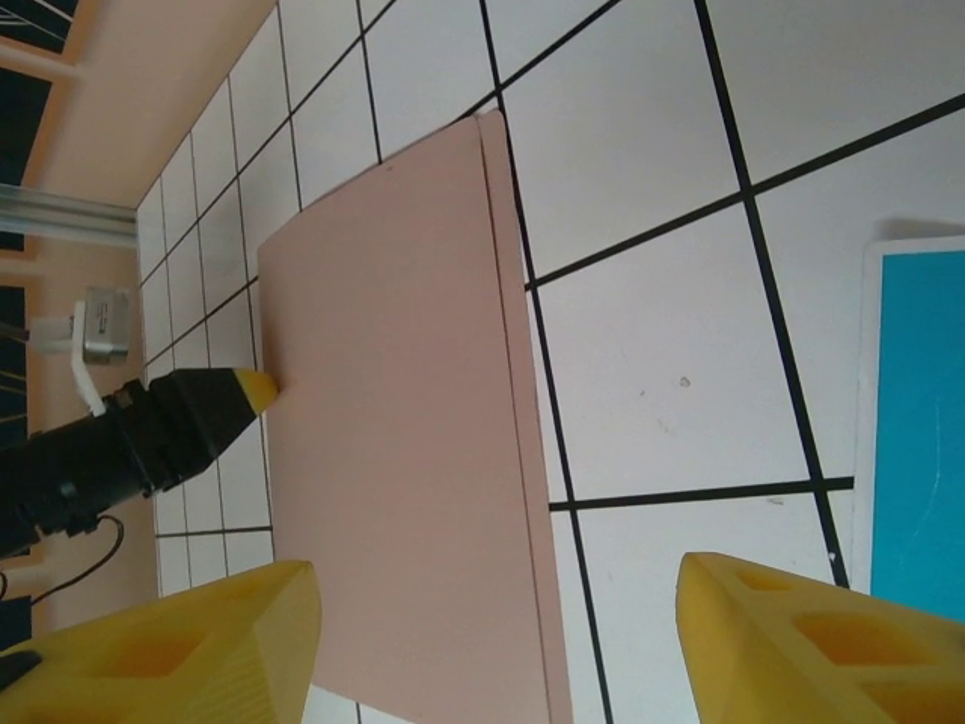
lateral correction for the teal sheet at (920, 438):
right
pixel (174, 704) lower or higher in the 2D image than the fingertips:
lower
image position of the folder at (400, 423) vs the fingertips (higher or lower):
higher
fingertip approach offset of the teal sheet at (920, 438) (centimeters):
7
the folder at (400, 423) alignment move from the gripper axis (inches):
left: 2 / down: 4
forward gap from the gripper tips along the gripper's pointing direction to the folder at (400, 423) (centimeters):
22
